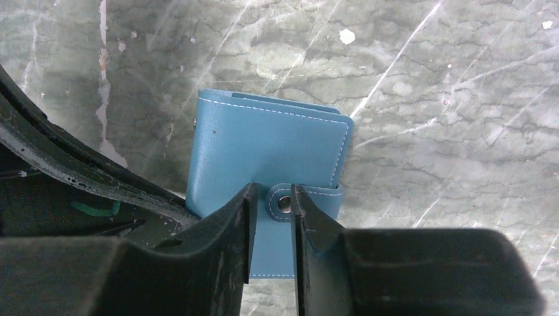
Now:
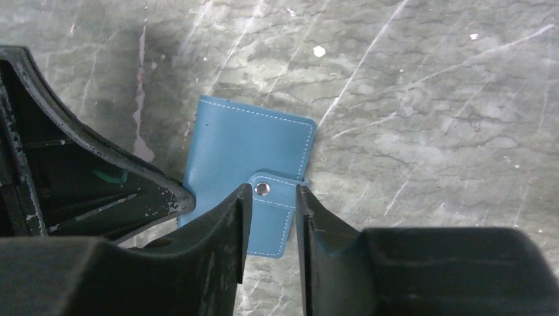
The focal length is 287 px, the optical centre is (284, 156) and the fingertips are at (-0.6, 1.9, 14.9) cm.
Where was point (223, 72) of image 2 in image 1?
[217, 60]
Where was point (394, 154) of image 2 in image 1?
[427, 168]
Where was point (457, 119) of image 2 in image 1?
[508, 128]
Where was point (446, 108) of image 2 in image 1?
[497, 115]
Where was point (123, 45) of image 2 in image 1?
[75, 14]
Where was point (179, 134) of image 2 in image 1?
[160, 138]
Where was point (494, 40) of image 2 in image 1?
out of view
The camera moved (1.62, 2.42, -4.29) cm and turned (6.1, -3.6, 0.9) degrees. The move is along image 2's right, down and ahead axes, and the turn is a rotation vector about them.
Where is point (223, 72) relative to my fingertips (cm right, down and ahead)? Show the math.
Same point in image 1: (217, 60)
Lens distortion: small
Corrected for the turn = (217, 60) rotated by (-6.1, 3.6, -0.9) degrees = (236, 95)
Disparity in y = 95 - 72 = 23 px
Pixels from centre = 95 - 156 = -61 px
Depth = (focal length · move down - pixels from centre · move ahead) / disparity = (287 · 2.42 - (-61) · (-4.29)) / 23 = (694.54 - 261.69) / 23 = 432.85 / 23 = 18.8 cm
Right of the camera = (x - centre x) · depth / focal length = (223 - 284) · 18.8 / 287 = -4.0 cm
Down from the camera = (y - centre y) · depth / focal length = (72 - 156) · 18.8 / 287 = -5.5 cm
From the fingertips = (right, down, depth) - fingertips = (-4.0, -5.5, 18.8) - (-0.6, 1.9, 14.9) = (-3.4, -7.4, 3.9) cm
Is that point where the fingertips would close? no
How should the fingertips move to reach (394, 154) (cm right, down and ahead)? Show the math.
Same point in image 1: (427, 168)
Lens distortion: small
Corrected for the turn = (427, 168) rotated by (-6.1, 3.6, -0.9) degrees = (452, 197)
Disparity in x = 452 - 394 = 58 px
Pixels from centre = 452 - 284 = 168 px
Depth = (focal length · move right - pixels from centre · move ahead) / disparity = (287 · 1.62 - 168 · (-4.29)) / 58 = (464.94 - (-720.72)) / 58 = 1185.66 / 58 = 20.4 cm
Right of the camera = (x - centre x) · depth / focal length = (394 - 284) · 20.4 / 287 = 7.8 cm
Down from the camera = (y - centre y) · depth / focal length = (154 - 156) · 20.4 / 287 = -0.1 cm
From the fingertips = (right, down, depth) - fingertips = (7.8, -0.1, 20.4) - (-0.6, 1.9, 14.9) = (8.4, -2.0, 5.5) cm
Is that point where the fingertips would close? no
